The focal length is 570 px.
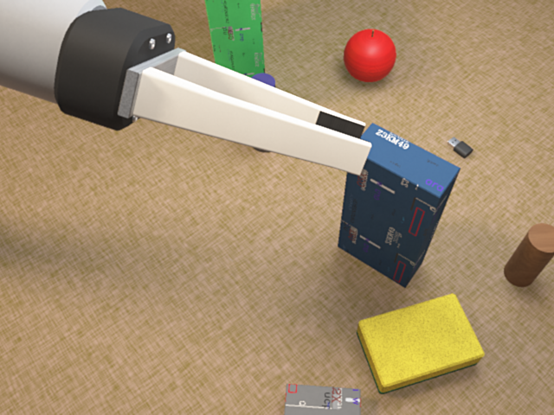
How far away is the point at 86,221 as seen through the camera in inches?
26.73

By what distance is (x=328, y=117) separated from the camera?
1.106 ft

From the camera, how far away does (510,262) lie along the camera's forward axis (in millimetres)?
607

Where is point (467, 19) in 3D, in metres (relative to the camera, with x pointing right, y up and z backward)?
(0.288, 0.286, -0.855)

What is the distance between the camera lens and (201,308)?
0.615 m

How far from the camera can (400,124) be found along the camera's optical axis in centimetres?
74.7

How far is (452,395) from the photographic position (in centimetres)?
55.7

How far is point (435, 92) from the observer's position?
0.776 m

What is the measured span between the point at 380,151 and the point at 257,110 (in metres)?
0.235

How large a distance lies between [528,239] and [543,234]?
0.016m

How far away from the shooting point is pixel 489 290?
61.6 cm

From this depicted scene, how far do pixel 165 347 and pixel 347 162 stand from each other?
14.67 inches

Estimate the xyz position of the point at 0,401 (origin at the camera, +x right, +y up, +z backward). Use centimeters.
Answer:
(-27.3, -19.2, -56.8)

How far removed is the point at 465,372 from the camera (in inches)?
22.38

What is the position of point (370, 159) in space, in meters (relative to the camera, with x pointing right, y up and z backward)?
(0.082, 0.042, -0.492)
